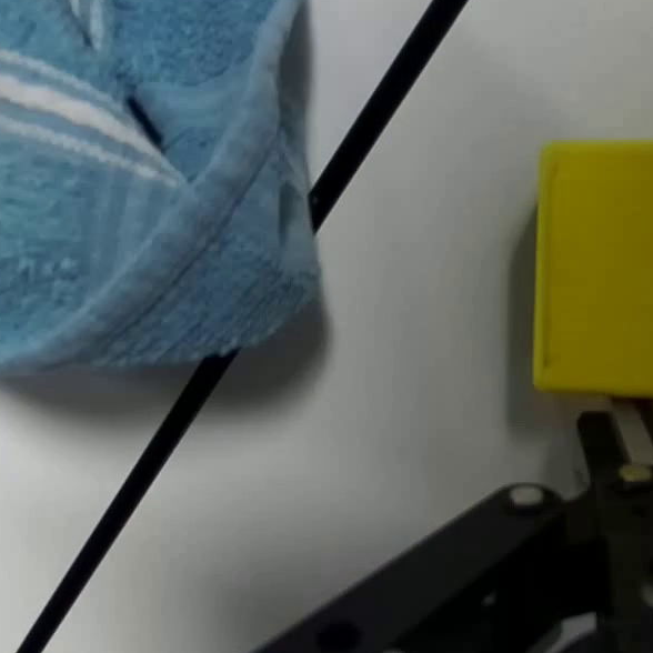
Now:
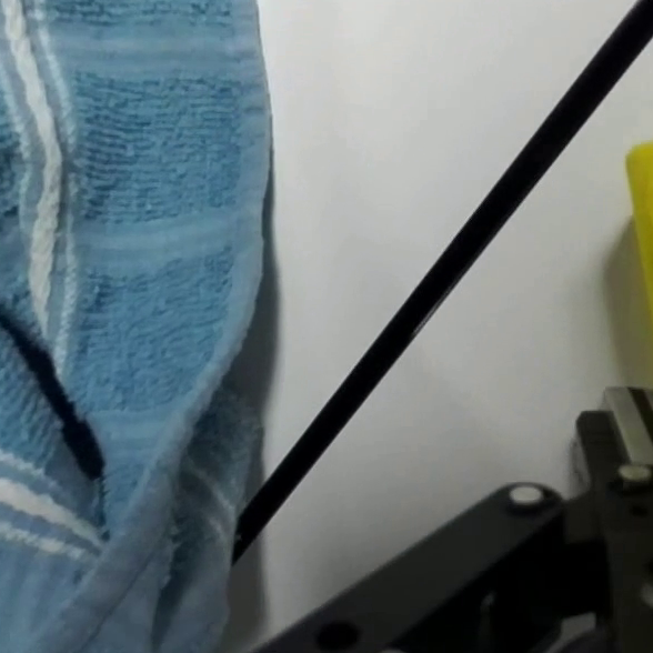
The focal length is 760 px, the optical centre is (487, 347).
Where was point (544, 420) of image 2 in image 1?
[595, 78]
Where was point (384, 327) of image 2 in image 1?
[424, 11]
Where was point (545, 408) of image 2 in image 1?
[595, 66]
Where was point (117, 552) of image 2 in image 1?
[242, 132]
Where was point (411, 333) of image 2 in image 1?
[452, 15]
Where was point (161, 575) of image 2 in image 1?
[280, 172]
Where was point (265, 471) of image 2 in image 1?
[310, 176]
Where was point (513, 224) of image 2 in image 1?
out of view
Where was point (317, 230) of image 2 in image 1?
out of view
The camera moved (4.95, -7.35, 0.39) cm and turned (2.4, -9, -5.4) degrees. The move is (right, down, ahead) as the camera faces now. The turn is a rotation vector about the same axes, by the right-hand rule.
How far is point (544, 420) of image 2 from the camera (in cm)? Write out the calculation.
Match in image 1: (595, 78)
Lens distortion: small
Without the rotation = (595, 78) rotated by (-2.4, 9, 5.4) degrees = (742, 121)
Shift in y = 121 - 420 = -299 px
Pixels from centre = 121 - 347 = -226 px
Depth = (focal length * move down - pixels from centre * move ahead) / shift = (760 * (-7.35) - (-226) * 0.39) / (-299) = (-5586 - (-88.14)) / (-299) = -5497.86 / (-299) = 18.4 cm
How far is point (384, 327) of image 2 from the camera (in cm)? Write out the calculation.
Match in image 1: (424, 11)
Lens distortion: small
Without the rotation = (424, 11) rotated by (-2.4, 9, 5.4) degrees = (574, 49)
Shift in y = 49 - 327 = -278 px
Pixels from centre = 49 - 347 = -298 px
Depth = (focal length * move down - pixels from centre * move ahead) / shift = (760 * (-7.35) - (-298) * 0.39) / (-278) = (-5586 - (-116.22)) / (-278) = -5469.78 / (-278) = 19.7 cm
